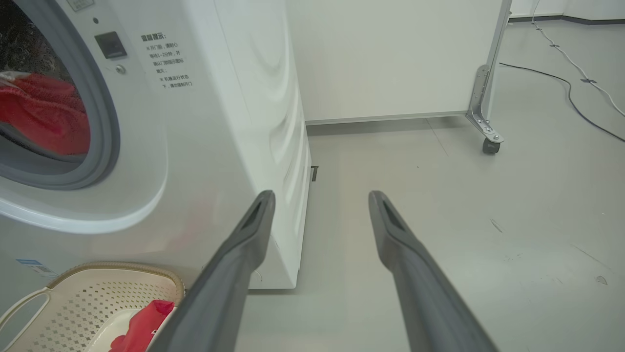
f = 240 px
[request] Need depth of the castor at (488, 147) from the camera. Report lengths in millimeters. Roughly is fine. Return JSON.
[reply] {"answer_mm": 707}
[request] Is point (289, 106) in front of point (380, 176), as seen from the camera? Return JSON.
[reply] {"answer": true}
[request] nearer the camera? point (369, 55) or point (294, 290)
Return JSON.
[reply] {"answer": "point (294, 290)"}
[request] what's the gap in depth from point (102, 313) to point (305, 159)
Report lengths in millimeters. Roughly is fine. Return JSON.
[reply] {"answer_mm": 230}
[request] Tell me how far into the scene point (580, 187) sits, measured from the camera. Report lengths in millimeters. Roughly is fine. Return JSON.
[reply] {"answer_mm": 576}
